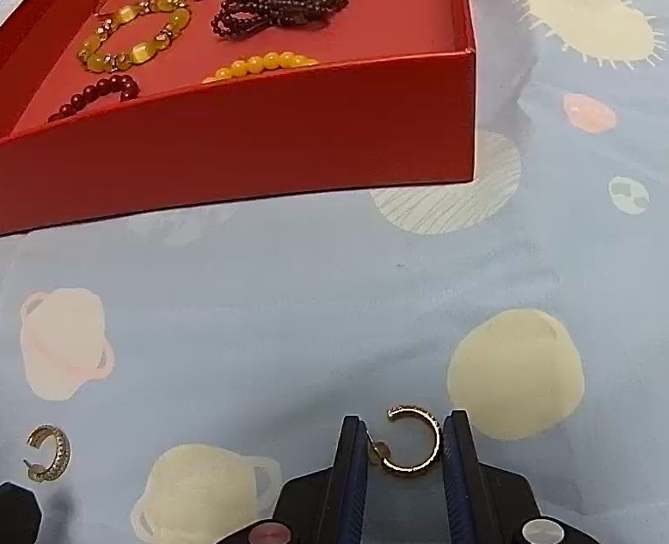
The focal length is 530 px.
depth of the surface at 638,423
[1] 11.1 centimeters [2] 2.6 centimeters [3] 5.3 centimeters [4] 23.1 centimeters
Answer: 1
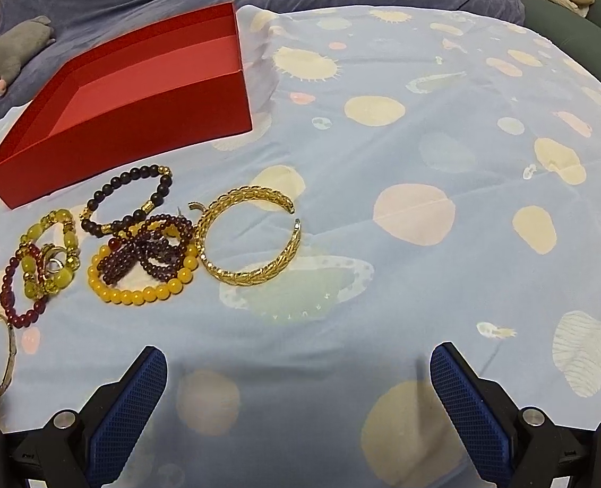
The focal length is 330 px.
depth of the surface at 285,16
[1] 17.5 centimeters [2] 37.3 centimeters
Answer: 2
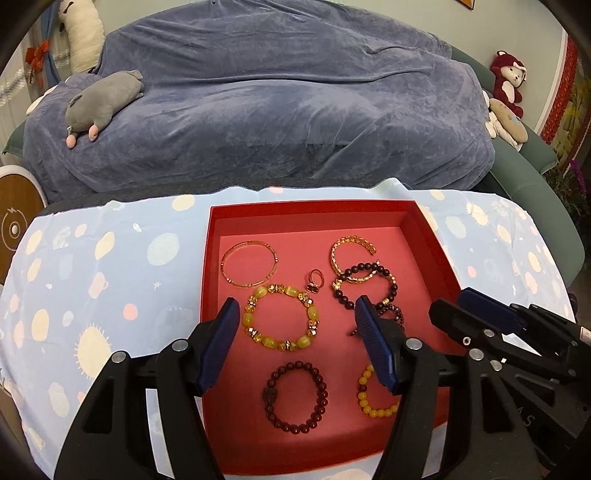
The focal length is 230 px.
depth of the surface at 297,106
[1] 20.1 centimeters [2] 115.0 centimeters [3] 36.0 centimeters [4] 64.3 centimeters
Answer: 4
